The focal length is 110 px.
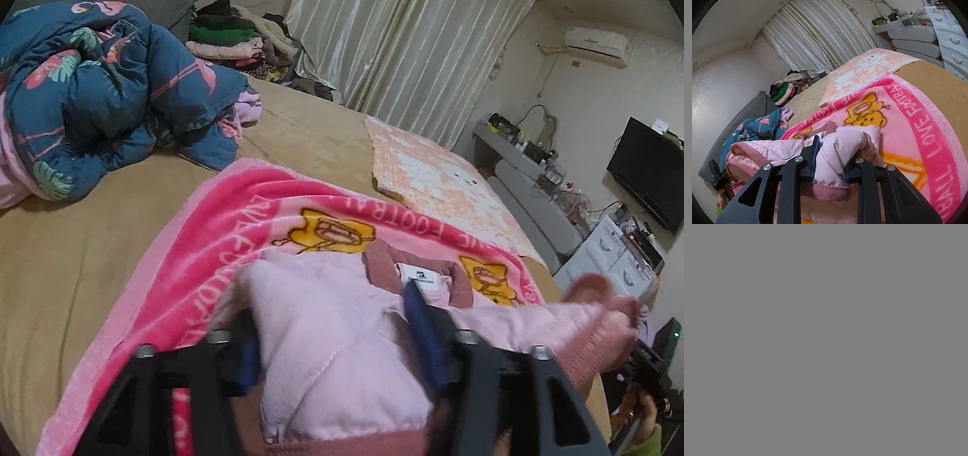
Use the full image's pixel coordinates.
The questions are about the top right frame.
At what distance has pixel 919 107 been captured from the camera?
0.832ft

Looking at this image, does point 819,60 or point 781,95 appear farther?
point 819,60

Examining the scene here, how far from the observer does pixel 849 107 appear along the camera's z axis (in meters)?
0.533

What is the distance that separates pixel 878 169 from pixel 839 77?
1.113 m

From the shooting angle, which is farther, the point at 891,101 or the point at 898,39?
the point at 898,39

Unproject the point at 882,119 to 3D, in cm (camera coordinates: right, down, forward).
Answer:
(18.8, 2.2, 34.5)

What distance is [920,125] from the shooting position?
22.3 centimetres

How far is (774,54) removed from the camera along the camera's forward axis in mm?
2364

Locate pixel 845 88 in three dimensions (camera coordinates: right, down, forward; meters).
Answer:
(0.115, -0.178, 0.749)

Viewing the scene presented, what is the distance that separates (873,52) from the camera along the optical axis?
1.027 metres

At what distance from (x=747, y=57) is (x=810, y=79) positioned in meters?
2.056

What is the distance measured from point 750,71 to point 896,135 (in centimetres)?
307.0

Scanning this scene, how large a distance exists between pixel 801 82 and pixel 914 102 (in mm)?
2307

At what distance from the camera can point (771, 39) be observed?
79.13 inches

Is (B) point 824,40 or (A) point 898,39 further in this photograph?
(B) point 824,40

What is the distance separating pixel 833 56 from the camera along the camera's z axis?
2.260 metres

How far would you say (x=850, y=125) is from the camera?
1.442 feet
